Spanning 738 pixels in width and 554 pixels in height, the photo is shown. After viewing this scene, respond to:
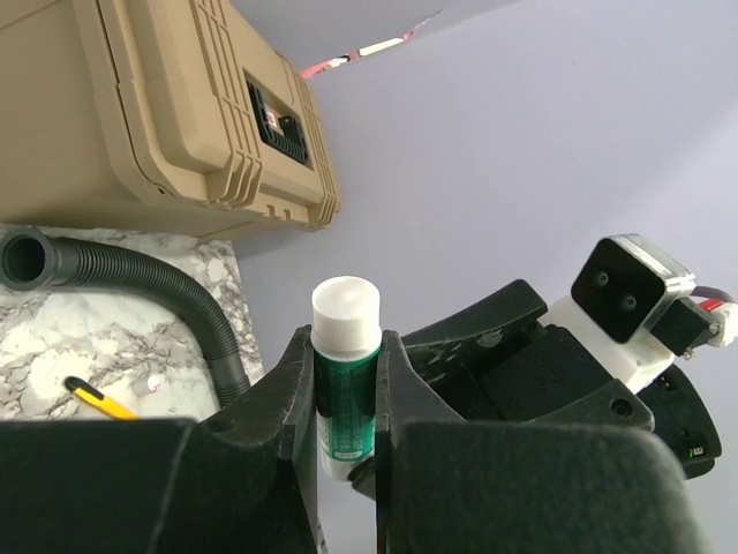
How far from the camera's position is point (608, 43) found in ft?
2.295

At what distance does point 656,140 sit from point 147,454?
32.39 inches

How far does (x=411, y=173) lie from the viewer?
0.761 metres

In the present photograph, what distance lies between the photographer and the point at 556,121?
71.4 centimetres

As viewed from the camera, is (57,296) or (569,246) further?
(569,246)

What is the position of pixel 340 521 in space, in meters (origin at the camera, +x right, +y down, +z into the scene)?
(-0.059, 0.435, 0.819)

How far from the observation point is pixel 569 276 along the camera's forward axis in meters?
0.710

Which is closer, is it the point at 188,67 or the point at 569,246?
the point at 188,67

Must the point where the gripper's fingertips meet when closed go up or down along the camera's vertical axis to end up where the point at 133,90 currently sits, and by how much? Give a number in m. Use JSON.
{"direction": "up", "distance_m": 0.157}

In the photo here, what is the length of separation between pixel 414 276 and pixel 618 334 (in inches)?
21.52

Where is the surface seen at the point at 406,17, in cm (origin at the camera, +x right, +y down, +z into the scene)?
(5.3, -41.9, 71.0)

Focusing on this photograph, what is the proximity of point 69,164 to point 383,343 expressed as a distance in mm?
346

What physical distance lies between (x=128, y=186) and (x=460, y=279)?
530 mm

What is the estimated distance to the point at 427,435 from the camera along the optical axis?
0.107ft

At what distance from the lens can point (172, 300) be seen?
560mm

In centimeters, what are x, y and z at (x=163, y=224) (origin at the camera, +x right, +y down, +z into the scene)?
(-25.4, -7.0, 54.4)

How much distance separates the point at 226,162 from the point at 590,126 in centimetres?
58.4

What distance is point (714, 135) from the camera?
665mm

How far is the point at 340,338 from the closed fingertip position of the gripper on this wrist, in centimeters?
3.4

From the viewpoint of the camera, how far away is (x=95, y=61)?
331 millimetres

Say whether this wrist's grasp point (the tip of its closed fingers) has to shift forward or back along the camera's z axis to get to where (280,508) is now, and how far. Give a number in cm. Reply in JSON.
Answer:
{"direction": "back", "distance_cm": 9.0}

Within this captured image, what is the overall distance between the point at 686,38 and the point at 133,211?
2.643 feet

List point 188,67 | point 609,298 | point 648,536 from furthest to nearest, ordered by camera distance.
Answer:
point 188,67
point 609,298
point 648,536

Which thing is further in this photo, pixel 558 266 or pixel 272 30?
pixel 558 266

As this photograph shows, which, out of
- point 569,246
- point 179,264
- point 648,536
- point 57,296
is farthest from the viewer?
point 569,246

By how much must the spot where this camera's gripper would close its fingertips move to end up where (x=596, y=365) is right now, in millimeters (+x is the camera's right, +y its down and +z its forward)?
(109, 19, 57)

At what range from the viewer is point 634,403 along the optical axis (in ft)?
0.593
